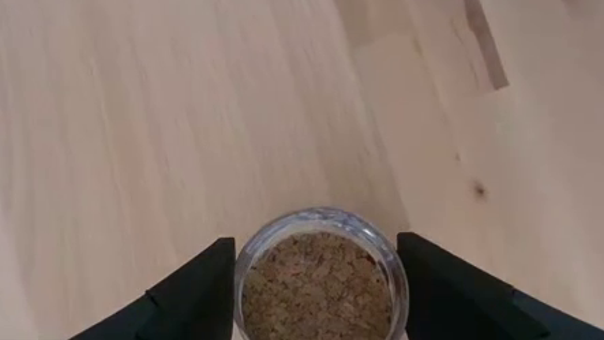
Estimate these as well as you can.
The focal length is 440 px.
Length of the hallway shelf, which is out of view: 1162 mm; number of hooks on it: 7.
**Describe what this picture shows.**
A dark gripper holds a round, clear-rimmed object with a speckled brown, cork-like top over a pale wooden surface.

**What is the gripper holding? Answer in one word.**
Container

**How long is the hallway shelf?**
1162 mm long

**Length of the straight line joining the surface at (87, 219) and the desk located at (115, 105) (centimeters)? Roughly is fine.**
4

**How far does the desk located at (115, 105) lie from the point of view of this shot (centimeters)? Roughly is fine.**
17

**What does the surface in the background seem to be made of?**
It seems to be made of light-coloured wood.

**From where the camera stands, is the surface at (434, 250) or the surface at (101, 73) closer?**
surface at (434, 250)

